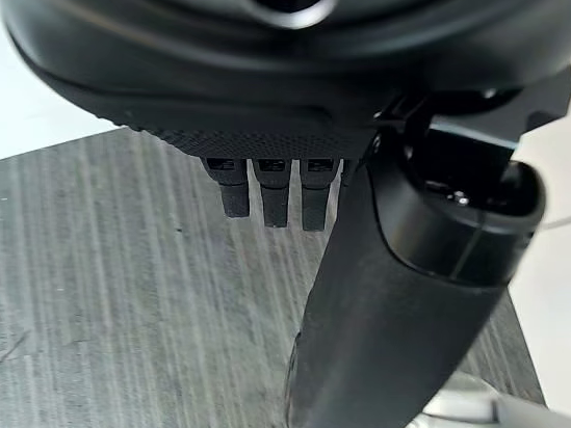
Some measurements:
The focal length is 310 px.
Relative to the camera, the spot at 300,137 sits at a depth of 2.9 in.
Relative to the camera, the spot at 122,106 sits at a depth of 2.6 in.
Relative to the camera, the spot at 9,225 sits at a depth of 23.6 in.
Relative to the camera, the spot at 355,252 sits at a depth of 2.7 in.
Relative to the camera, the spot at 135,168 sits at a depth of 23.7 in.
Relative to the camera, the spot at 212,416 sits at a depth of 20.6 in.
